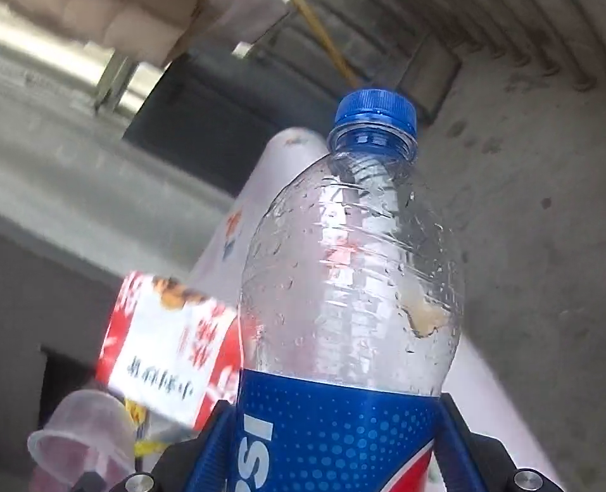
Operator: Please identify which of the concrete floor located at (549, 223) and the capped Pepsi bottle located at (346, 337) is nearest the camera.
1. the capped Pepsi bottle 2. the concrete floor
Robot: 1
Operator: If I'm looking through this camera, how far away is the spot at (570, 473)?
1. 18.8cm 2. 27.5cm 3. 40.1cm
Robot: 3
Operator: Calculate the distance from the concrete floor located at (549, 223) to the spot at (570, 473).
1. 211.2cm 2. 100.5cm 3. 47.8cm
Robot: 3
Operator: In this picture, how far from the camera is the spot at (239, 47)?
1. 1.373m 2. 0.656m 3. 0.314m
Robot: 1
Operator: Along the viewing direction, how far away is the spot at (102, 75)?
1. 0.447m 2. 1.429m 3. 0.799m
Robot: 2
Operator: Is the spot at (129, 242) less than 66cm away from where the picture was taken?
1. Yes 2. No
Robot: 2
